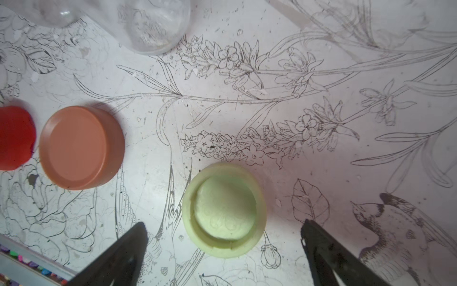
Question: In the picture, is the brown lid near x=80, y=147 further left or further right than the light green lid near x=223, y=210?
Answer: left

Question: Using the brown lid near x=80, y=147 as the anchor, which vertical direction in the image is the light green lid near x=223, y=210? Answer up or down.
Answer: down

